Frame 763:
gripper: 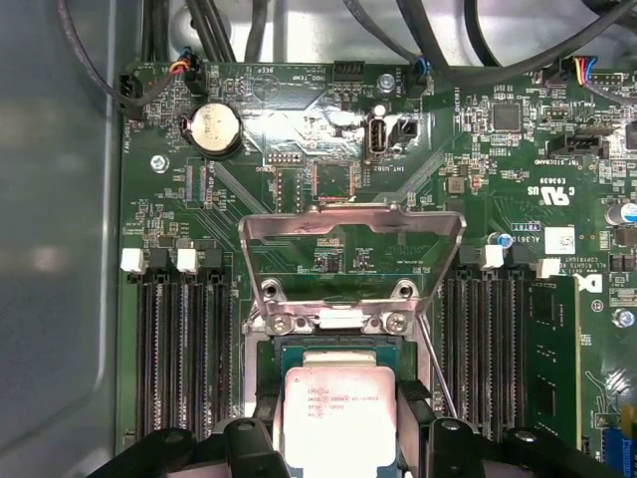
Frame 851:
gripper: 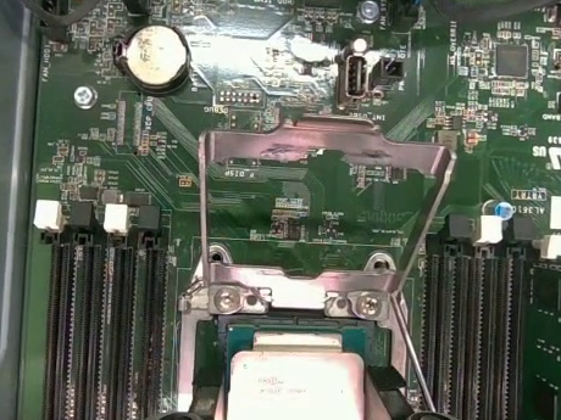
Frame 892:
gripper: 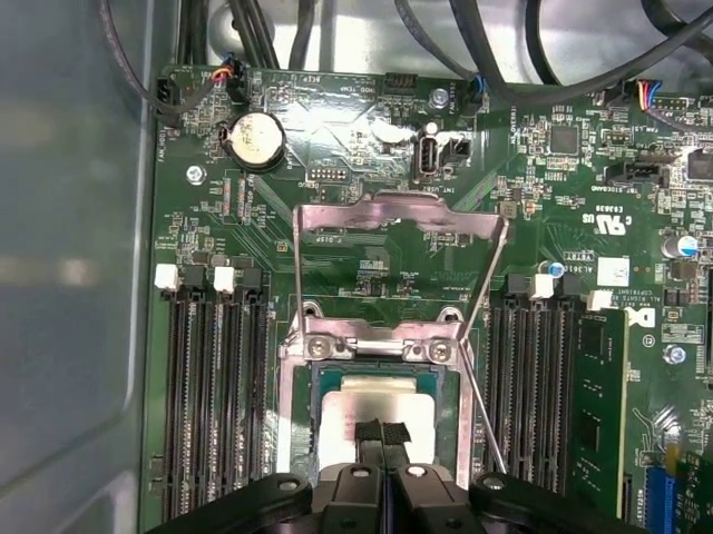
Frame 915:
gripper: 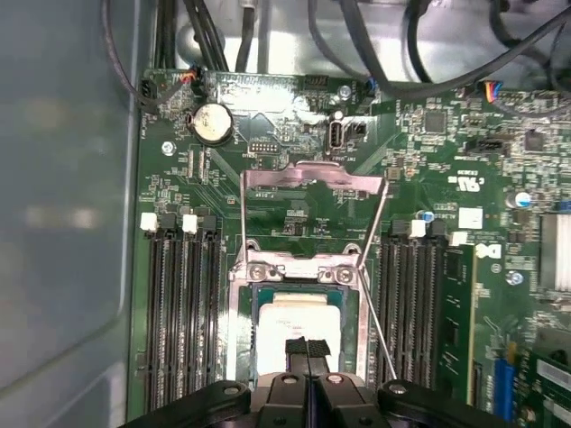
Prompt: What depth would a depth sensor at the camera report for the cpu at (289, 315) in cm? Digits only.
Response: 18.8

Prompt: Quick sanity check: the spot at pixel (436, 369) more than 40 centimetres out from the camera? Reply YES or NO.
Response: NO

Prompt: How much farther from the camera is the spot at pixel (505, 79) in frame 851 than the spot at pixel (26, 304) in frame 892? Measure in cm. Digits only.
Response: 6.2

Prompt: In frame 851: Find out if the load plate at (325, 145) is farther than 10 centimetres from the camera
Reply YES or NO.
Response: YES

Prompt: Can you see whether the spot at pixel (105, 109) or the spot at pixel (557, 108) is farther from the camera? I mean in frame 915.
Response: spot at pixel (557, 108)

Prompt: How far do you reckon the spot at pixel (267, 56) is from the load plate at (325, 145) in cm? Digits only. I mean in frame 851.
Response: 3.7

